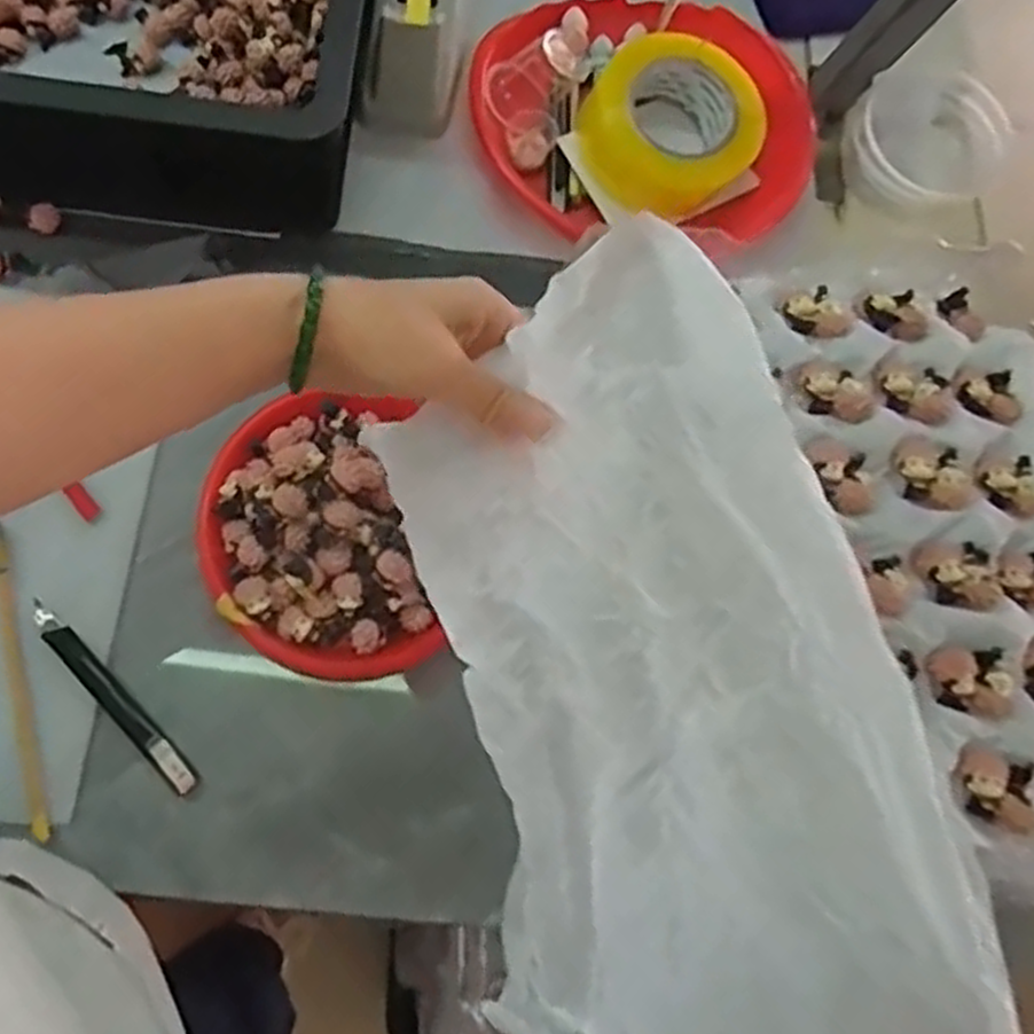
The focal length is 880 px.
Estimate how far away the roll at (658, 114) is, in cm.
64.5
